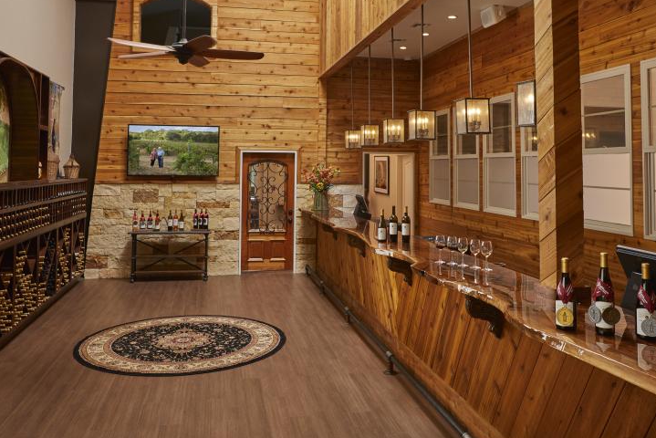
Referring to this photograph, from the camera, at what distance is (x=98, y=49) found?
905 cm

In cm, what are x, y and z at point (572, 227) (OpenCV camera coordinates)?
(126, 4, 283)

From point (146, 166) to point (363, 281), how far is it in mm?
4853

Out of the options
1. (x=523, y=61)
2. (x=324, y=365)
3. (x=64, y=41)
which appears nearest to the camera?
(x=324, y=365)

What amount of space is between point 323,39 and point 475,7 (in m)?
3.70

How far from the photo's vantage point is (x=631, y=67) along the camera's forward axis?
481 centimetres

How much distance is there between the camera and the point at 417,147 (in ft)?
32.1

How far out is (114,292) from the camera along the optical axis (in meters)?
8.08

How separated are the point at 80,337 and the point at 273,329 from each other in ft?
6.52

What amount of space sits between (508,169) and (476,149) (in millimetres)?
834

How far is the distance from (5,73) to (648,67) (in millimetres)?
6473

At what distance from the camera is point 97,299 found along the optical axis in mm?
7602

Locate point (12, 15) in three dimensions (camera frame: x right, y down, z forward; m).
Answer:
(-3.73, -2.41, 6.49)

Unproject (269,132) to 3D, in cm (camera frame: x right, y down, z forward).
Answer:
(-101, -150, 953)

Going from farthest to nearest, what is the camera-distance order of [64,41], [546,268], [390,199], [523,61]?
[390,199] → [64,41] → [523,61] → [546,268]

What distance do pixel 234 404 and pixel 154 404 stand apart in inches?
22.9

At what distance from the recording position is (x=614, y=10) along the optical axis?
4.99m

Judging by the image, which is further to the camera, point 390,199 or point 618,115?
point 390,199

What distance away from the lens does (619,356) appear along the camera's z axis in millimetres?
2018

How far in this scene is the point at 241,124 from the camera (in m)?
9.44

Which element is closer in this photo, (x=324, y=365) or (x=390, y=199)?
(x=324, y=365)

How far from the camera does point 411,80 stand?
989cm

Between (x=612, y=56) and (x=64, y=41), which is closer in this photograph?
(x=612, y=56)
